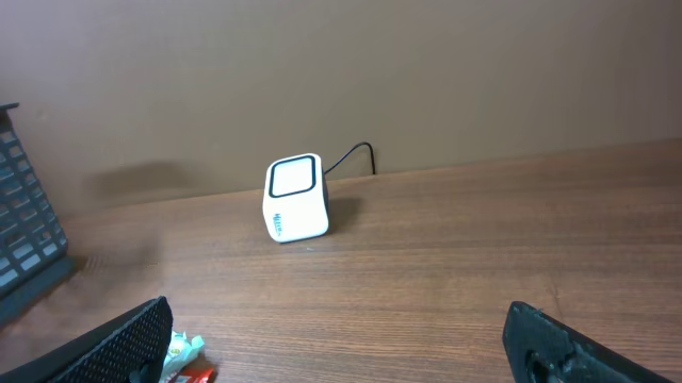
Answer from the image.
Work out how far the spot at (297, 95) is from the camera's viewpoint.
60.7 centimetres
For the log: distance between the spot at (635, 178) and the spot at (400, 89)?
34.1 centimetres
what is distance of the spot at (314, 266) to the camera
43.6 centimetres
Which has the larger depth value, the spot at (400, 89) or the spot at (635, 178)?
the spot at (400, 89)
In terms of distance to the camera, which is greater: the spot at (561, 55) or the spot at (199, 113)?
the spot at (199, 113)
Tell me if the spot at (594, 32) is nearer to the camera than 90 centimetres.
yep
